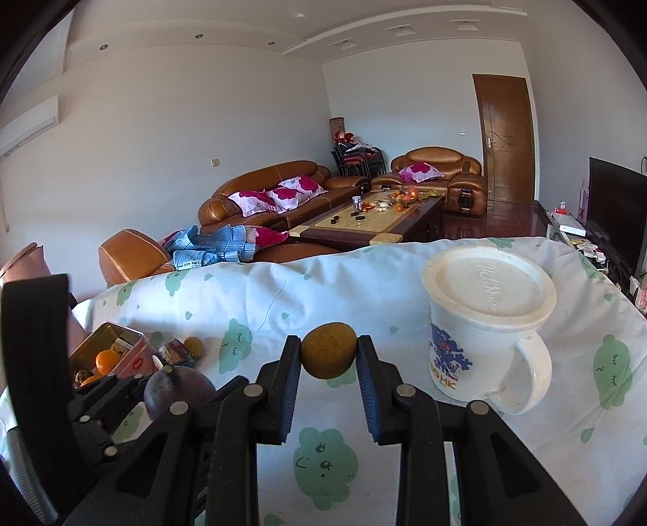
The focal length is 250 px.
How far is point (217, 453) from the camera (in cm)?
5.0
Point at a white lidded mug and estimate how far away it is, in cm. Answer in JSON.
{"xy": [485, 332], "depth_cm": 11.4}
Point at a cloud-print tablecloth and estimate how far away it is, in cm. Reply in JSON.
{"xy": [324, 291], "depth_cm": 26.1}
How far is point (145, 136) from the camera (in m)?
1.72
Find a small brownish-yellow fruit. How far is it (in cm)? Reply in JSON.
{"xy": [328, 357], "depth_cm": 10.7}
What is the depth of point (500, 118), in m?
2.48
